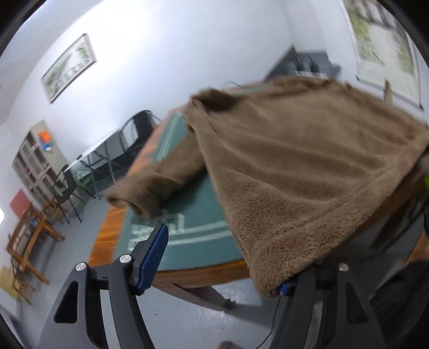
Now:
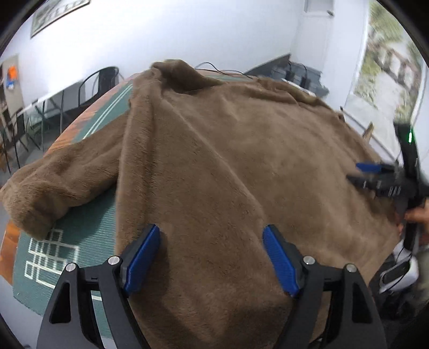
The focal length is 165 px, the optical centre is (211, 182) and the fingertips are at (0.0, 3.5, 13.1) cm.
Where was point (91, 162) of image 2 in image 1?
[178, 165]
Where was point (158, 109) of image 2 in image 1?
[214, 124]
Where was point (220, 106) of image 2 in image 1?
[253, 112]
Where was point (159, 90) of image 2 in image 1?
[206, 113]
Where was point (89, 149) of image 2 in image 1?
[170, 161]
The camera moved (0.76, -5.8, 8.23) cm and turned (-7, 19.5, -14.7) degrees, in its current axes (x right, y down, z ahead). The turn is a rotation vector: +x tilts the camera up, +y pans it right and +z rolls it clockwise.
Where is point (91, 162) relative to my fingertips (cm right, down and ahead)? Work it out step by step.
Match in image 1: (178, 165)
Lens distortion: too large to triangulate
Depth by eye ≈ 14.8 cm
Right of the camera ≈ -13.4 cm
Down from the camera ≈ -2.2 cm
Offset = (right, down, depth) − fingertips = (-13.4, -2.2, 14.8) − (0.0, 3.5, 13.1) = (-13.4, -5.7, 1.7) cm
Between the fingers? no
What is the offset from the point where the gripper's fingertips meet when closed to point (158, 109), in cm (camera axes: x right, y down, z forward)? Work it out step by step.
Match in image 1: (214, 124)
Lens distortion: too large to triangulate
Depth by eye ≈ 20.2 cm
Right of the camera ≈ -7.2 cm
Down from the camera ≈ -9.9 cm
Offset = (right, down, depth) − fingertips = (-7.2, -9.9, 20.2) − (0.0, 3.5, 13.1) = (-7.2, -13.4, 7.1) cm
Between the fingers? no
